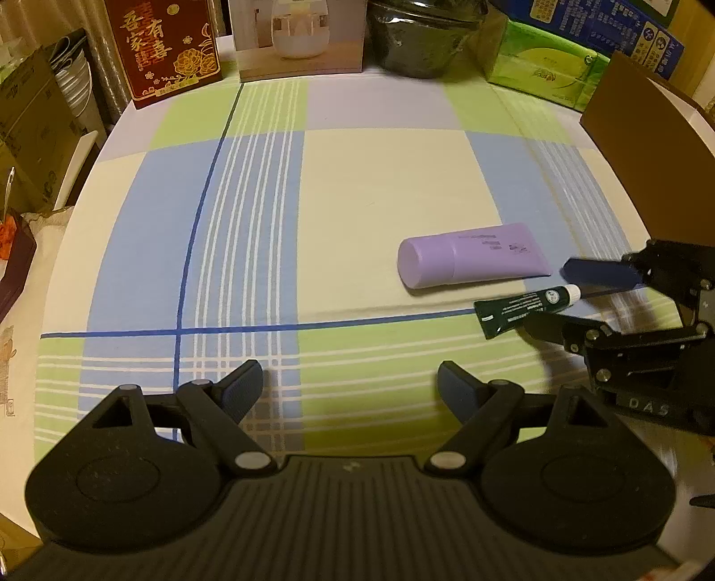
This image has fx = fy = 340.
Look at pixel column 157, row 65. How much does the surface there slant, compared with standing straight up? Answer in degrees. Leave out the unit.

3

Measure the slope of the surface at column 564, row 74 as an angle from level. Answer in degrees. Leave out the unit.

88

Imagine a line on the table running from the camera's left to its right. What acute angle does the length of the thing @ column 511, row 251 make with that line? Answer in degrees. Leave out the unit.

11

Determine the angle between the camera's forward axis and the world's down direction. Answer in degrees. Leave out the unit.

26

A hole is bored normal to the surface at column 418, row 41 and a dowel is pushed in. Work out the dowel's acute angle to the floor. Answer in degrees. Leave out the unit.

16

